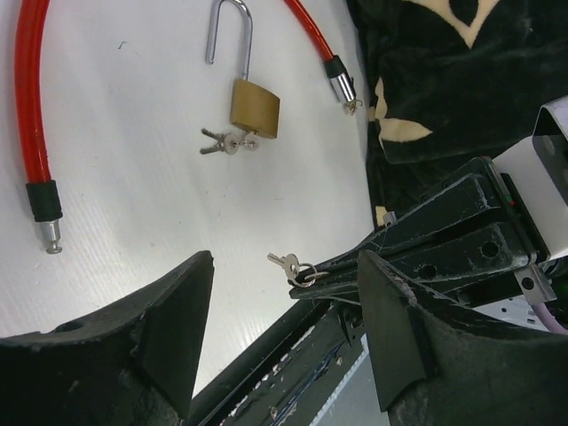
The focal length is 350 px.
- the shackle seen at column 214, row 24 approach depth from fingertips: 26.4 centimetres.
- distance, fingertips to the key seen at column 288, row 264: 6.0 centimetres.
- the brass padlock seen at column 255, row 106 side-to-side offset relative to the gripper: Left by 3.1 centimetres.
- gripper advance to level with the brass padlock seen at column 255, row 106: 22.5 centimetres.
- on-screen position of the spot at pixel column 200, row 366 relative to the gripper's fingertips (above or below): Below.
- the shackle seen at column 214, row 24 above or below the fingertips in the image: Above.
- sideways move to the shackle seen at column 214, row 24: Left by 6.7 centimetres.
